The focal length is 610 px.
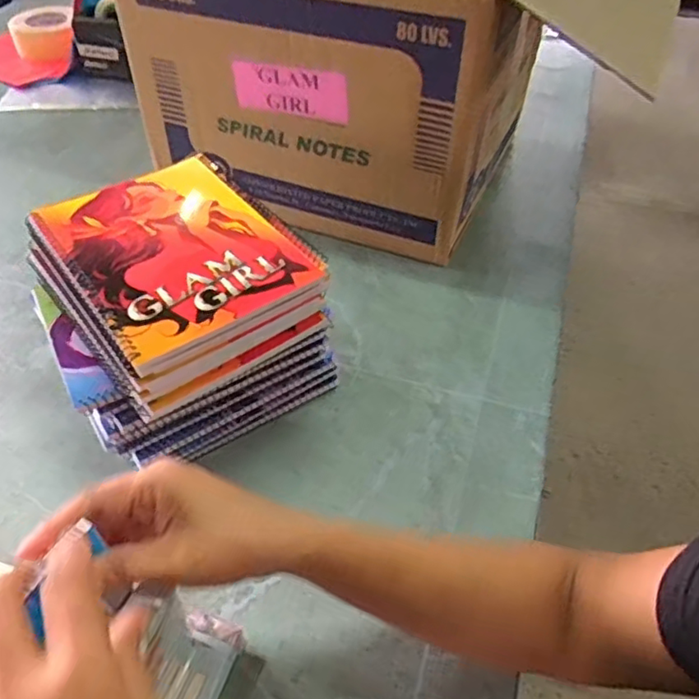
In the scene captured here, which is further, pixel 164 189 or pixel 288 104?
pixel 288 104

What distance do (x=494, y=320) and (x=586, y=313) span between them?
143.8cm

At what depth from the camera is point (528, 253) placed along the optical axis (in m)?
0.76

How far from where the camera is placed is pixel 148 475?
0.31m

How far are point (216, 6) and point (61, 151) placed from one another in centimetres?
42.8

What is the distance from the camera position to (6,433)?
0.55 metres

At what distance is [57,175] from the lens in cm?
86.5

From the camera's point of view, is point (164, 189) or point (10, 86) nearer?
point (164, 189)

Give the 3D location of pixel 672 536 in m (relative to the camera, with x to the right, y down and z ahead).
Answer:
(0.820, 0.475, 1.543)

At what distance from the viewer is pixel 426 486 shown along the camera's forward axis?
1.714 ft

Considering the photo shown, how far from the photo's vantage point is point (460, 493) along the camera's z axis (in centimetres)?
52.0

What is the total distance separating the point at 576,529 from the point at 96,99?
1419mm

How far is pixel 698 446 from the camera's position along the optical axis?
1.70m

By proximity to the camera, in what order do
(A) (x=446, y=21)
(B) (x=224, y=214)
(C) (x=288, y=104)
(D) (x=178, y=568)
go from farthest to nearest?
(C) (x=288, y=104) > (A) (x=446, y=21) > (B) (x=224, y=214) > (D) (x=178, y=568)

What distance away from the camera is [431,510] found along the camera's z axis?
0.51 m

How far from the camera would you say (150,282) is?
1.397 feet

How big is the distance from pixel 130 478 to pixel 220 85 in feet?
1.69

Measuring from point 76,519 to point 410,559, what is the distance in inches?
7.21

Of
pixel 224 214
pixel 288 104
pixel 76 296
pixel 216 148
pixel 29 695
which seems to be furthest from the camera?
pixel 216 148

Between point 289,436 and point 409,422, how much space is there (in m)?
0.11

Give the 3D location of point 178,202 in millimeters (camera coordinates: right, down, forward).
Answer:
(-138, -119, 490)

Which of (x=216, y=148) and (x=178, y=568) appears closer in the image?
(x=178, y=568)

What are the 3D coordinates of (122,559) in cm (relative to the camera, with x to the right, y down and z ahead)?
(-11.2, 10.4, 30.0)
